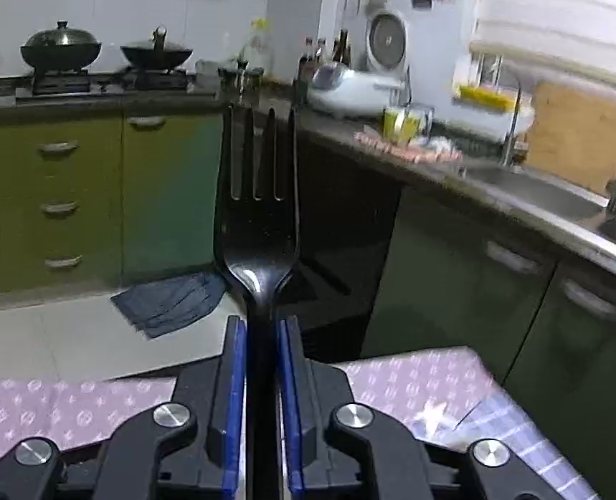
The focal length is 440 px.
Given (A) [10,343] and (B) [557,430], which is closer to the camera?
(B) [557,430]

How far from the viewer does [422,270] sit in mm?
971

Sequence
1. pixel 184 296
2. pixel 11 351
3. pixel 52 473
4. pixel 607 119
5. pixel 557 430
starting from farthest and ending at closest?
pixel 184 296 > pixel 11 351 > pixel 607 119 > pixel 557 430 > pixel 52 473

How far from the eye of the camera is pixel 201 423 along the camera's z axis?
0.072 metres

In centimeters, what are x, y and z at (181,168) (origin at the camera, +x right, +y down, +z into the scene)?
(-47.6, -30.7, 160.7)

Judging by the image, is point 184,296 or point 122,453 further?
point 184,296

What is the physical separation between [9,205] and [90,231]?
0.329 m

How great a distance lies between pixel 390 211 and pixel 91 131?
1.023m

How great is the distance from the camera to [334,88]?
1404 mm

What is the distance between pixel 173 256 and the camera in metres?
1.777

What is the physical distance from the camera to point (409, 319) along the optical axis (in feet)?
3.371

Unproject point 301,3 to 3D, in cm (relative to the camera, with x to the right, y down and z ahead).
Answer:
(-0.7, -115.6, 184.9)

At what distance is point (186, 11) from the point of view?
71.87 inches

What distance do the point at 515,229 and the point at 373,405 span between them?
0.516 meters

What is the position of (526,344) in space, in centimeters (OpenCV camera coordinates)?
(42.4, 18.6, 76.9)

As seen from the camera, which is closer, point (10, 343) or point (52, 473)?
point (52, 473)

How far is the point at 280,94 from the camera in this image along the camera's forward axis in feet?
6.056

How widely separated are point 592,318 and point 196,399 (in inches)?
30.58

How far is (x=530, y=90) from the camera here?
126.9cm

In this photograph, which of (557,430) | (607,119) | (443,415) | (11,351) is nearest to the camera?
(443,415)

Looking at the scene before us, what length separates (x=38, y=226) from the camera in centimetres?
136.1

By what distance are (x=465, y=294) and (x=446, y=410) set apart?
51.6 cm

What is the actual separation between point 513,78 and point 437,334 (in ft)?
3.082
